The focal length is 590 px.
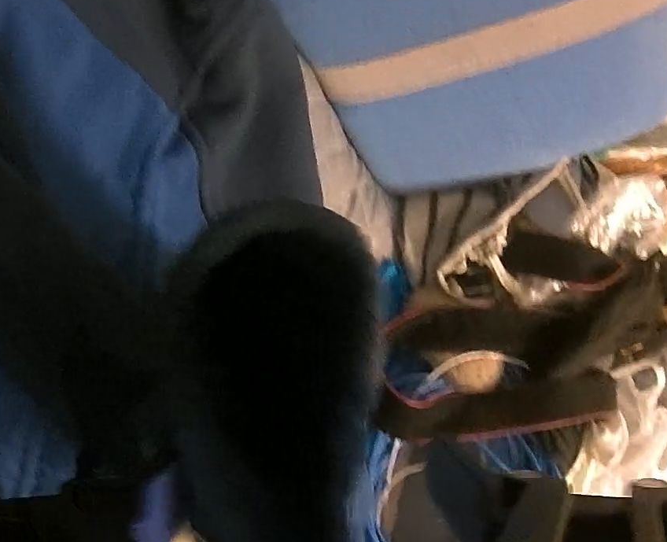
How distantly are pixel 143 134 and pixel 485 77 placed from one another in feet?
0.92

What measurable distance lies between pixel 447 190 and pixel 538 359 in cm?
20.8

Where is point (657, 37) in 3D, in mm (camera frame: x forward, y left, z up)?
(412, -277, 204)

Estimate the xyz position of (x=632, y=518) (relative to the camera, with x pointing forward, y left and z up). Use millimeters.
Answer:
(78, -48, -39)

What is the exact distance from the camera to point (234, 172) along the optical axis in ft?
1.04

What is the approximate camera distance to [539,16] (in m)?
0.38

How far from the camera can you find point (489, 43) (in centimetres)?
40.1

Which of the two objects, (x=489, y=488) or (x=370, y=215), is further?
(x=370, y=215)

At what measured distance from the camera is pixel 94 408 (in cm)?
18.9

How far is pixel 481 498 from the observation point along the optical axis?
0.09 metres

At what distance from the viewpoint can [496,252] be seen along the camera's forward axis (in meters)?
0.57

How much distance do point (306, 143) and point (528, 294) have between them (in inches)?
14.04

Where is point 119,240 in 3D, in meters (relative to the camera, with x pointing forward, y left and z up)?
(0.242, 0.094, 0.014)

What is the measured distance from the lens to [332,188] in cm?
47.0

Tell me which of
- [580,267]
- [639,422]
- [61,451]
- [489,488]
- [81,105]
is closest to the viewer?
[489,488]

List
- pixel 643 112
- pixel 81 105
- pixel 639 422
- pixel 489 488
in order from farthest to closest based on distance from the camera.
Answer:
pixel 639 422, pixel 643 112, pixel 81 105, pixel 489 488

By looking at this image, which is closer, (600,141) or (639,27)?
(639,27)

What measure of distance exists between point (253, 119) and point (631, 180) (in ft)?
1.52

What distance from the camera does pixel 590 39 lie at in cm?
40.1

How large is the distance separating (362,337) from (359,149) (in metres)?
0.41

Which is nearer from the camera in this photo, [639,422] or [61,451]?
[61,451]

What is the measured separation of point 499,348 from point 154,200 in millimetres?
425

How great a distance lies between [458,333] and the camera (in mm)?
566
